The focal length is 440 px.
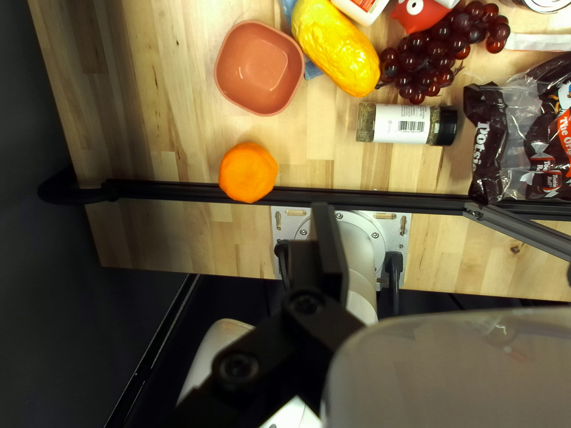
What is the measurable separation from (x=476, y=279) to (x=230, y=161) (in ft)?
1.24

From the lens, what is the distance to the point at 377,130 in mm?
482

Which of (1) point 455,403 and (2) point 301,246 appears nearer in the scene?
(1) point 455,403

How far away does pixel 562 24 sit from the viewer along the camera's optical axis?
1.480 feet

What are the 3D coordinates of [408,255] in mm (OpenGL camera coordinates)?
(171, -58, -608)

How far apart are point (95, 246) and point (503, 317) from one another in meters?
0.73

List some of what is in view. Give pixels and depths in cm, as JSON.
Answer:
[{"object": "spice jar", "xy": [402, 125], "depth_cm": 47.8}, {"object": "orange", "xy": [249, 172], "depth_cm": 51.9}, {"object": "pink bowl", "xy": [260, 69], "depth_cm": 50.5}]

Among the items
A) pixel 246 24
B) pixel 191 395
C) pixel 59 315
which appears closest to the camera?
pixel 191 395

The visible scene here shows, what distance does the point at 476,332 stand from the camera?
7.5 cm

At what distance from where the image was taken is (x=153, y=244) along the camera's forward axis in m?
0.67

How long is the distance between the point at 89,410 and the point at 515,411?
0.81 m

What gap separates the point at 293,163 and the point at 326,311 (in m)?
0.48

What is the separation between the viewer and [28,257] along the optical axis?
578 millimetres

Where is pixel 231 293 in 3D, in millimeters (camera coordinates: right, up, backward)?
(-135, -199, -1082)

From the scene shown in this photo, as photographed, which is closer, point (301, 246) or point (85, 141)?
point (301, 246)

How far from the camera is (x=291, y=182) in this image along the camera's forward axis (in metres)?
0.58

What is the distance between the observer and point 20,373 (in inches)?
22.29

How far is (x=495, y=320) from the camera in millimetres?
77
